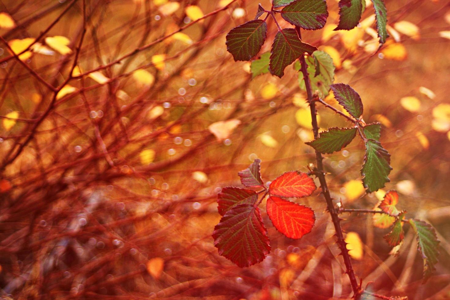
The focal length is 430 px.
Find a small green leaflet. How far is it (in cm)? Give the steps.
Position in the image: (426, 245)
Edges: (421, 220), (430, 275)
Span in pixels = sqrt((430 - 421)^2 + (275 - 220)^2) = 56 px
Physical span: about 4.9 cm
Depth = focal length * physical span / span in pixels = 430 * 4.9 / 56 = 37.6 cm
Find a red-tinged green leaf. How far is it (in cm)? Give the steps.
Position in the image: (242, 235)
Edges: (235, 206), (249, 265)
Span in pixels = sqrt((249 - 235)^2 + (265 - 206)^2) = 61 px
Physical span: about 4.9 cm
Depth = focal length * physical span / span in pixels = 430 * 4.9 / 61 = 34.5 cm
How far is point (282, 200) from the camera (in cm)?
36.4
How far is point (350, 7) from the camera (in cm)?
34.9
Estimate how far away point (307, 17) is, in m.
0.341
